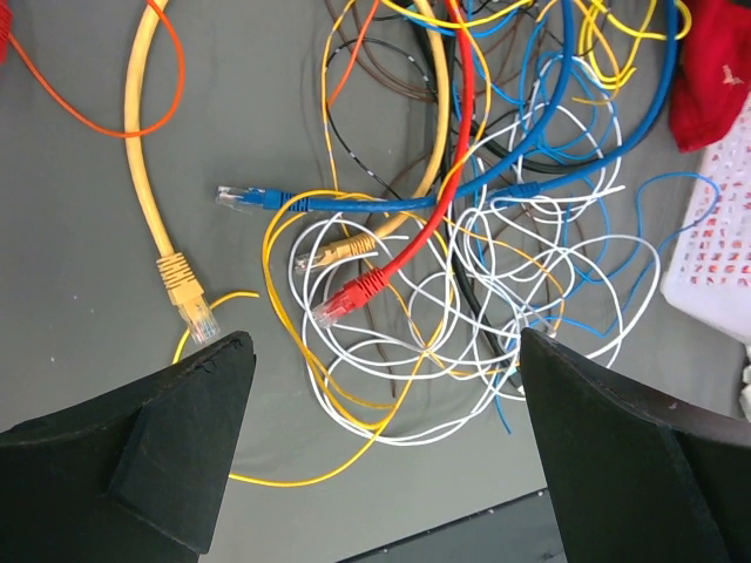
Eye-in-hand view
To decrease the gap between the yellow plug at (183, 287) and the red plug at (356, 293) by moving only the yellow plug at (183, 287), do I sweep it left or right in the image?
Right.
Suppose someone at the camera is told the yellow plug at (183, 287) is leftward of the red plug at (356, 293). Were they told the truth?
Yes.
